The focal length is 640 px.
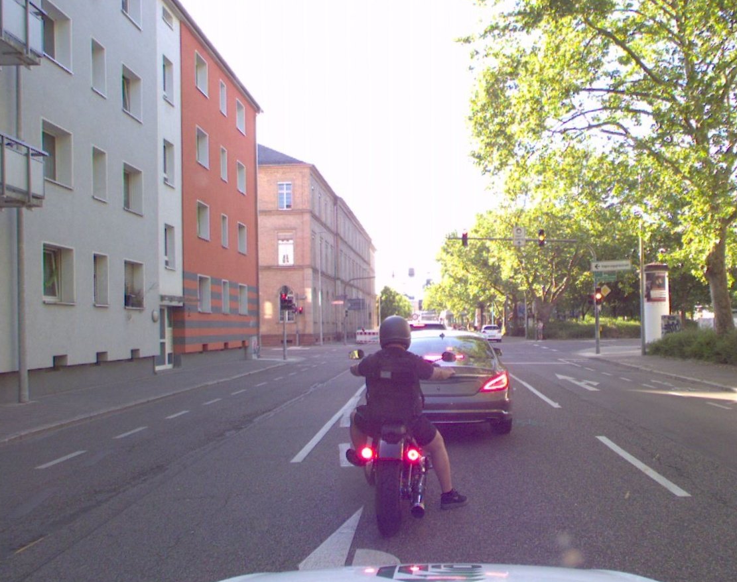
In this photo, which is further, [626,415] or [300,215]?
[300,215]

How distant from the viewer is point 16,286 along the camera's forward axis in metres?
14.0

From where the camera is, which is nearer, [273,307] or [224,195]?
[224,195]

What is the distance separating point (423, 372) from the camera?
5105 mm

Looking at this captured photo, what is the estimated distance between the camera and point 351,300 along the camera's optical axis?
6543cm

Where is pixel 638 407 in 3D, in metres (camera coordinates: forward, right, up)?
(10.88, 4.79, -2.02)

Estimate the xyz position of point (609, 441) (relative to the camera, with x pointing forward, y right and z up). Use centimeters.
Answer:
(791, 311, -190)

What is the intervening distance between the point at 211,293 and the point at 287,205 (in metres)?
25.0

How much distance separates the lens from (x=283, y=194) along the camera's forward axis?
54581 mm

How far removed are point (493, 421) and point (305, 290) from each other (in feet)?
136

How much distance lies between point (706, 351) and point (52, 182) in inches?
749

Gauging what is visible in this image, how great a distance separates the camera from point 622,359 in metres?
23.7

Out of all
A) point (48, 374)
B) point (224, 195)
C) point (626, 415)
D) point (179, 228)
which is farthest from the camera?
point (224, 195)

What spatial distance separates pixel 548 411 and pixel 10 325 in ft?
35.5

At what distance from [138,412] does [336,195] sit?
49.0 meters

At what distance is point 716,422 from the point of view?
9165 millimetres

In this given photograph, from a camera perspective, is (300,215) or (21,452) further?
(300,215)

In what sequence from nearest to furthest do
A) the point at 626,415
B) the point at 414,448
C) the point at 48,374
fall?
the point at 414,448 < the point at 626,415 < the point at 48,374

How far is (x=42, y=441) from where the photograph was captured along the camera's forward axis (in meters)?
9.71

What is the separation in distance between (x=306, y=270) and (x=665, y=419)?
4087 cm

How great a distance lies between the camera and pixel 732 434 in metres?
8.25

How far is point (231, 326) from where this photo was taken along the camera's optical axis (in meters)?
28.0

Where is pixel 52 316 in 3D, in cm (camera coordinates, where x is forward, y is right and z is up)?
(1514, -702, -60)
